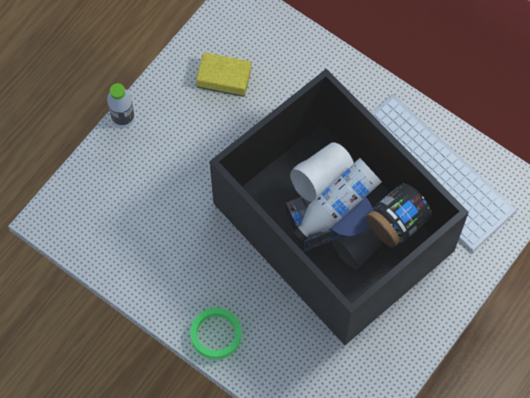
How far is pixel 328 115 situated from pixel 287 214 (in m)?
0.241

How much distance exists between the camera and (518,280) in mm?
3610

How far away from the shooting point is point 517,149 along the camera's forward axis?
3.436m

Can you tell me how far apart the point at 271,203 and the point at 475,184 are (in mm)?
420

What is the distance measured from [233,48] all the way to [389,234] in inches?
23.87

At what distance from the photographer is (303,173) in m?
2.756

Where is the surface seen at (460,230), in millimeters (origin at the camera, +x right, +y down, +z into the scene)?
(377, 62, 2787)

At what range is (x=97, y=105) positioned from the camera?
3.786 m

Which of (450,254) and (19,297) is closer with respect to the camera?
(450,254)

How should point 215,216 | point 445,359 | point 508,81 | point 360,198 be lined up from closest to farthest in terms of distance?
point 360,198, point 215,216, point 508,81, point 445,359

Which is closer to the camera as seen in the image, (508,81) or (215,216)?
(215,216)

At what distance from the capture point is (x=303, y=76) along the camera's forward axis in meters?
3.056

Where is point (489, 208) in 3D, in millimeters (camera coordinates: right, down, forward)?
(455, 19, 2928)

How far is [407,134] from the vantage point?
2991 mm

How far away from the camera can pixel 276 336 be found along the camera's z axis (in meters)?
2.847

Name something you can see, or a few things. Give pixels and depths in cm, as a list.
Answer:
- jar (399, 215): 272.9 cm

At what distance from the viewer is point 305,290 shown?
2.800m

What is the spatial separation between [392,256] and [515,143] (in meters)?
0.661
